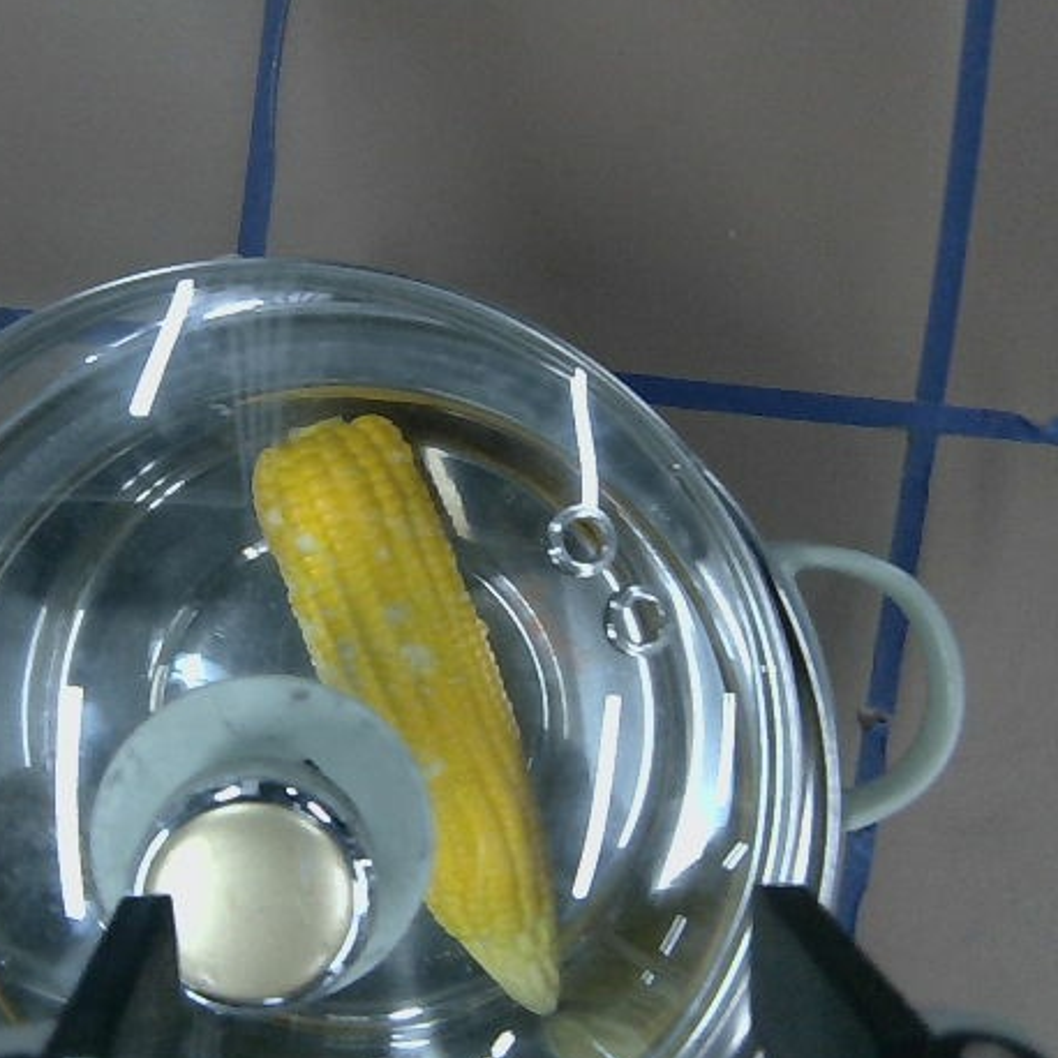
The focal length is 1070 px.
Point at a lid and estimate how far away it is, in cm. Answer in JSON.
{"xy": [38, 569], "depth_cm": 28.6}
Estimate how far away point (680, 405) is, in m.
0.37
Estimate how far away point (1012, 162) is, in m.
0.36
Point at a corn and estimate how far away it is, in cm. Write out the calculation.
Position in the image: (352, 523)
Opposite edges: (312, 425), (544, 1012)
Apparent span = √((544 − 312)² + (1012 − 425)²) = 631 px
Physical span ≈ 18.2 cm
Distance from the camera = focal length × physical span ÷ apparent span = 1070 × 18.2 ÷ 631 = 30.9 cm
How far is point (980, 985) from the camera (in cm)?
38.1
